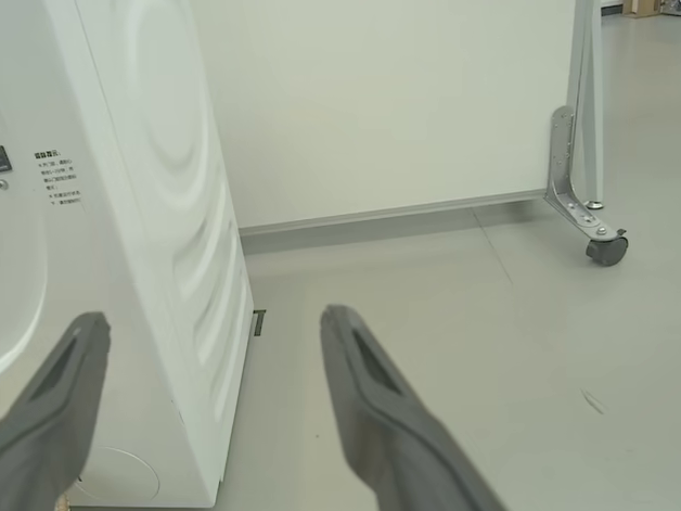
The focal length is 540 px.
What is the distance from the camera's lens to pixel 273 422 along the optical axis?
2.422ft

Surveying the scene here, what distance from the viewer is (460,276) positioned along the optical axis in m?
1.019

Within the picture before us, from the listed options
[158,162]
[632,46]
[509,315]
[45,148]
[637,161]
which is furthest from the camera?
[632,46]

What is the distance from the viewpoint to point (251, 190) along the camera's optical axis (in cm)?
106.9

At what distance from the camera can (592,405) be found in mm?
740

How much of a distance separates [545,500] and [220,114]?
2.516 ft

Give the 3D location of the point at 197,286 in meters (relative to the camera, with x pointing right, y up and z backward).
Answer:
(-0.162, -0.037, -0.604)

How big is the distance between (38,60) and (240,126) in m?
0.672

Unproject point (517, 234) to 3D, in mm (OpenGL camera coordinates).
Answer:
(327, 39, -1123)

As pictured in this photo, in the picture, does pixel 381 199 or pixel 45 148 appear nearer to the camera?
pixel 45 148

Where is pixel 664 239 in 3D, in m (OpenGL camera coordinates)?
(0.541, 0.028, -1.053)

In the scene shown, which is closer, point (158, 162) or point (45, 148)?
point (45, 148)

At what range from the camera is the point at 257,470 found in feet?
2.198

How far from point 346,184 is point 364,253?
0.145 meters

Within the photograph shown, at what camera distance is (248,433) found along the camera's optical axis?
2.380 feet

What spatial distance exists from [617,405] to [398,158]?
1.763 feet

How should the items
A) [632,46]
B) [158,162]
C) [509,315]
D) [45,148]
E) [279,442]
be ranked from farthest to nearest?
[632,46] → [509,315] → [279,442] → [158,162] → [45,148]

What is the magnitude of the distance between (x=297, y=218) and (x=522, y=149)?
427mm

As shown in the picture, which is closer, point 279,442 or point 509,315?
point 279,442

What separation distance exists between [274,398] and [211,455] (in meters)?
0.185

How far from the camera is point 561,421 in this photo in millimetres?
721

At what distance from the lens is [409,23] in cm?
94.5

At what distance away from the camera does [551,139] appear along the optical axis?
1.074 meters
